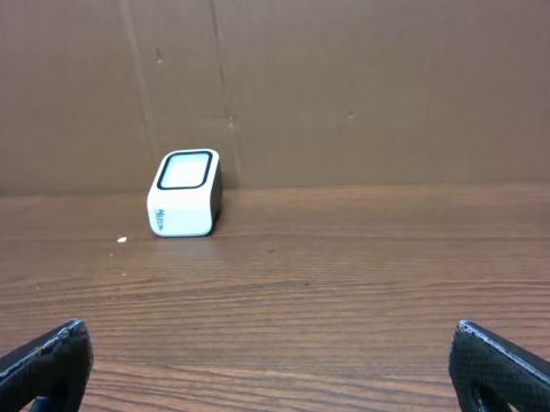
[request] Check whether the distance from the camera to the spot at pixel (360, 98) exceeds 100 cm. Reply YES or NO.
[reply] NO.
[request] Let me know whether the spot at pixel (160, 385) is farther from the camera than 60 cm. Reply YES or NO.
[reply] NO.
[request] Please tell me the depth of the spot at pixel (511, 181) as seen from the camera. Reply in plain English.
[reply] Close to 59.1 cm.
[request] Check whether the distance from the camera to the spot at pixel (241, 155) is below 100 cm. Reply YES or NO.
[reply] YES.
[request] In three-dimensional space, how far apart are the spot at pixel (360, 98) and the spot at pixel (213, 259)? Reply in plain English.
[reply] Best guess: 32.8 cm.
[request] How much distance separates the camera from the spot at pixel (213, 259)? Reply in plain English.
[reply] Looks like 46.3 cm.
